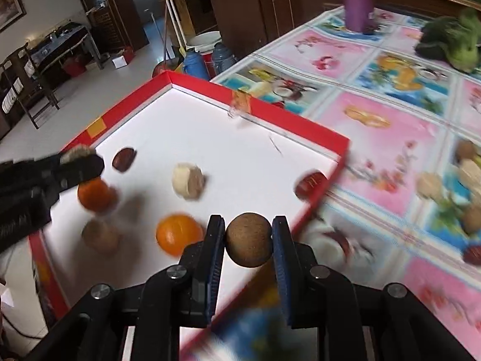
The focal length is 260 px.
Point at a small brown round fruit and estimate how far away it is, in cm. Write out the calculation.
Position in the image: (249, 230)
Edge pixels: (249, 212), (249, 267)
Span in the image = 267 - 212 = 55 px
Actual span ~ 2.5 cm
Distance = focal length * actual span / span in the image = 260 * 2.5 / 55 = 11.8 cm
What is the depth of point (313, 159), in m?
0.22
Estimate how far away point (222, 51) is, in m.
1.54
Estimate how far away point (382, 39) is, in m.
0.38
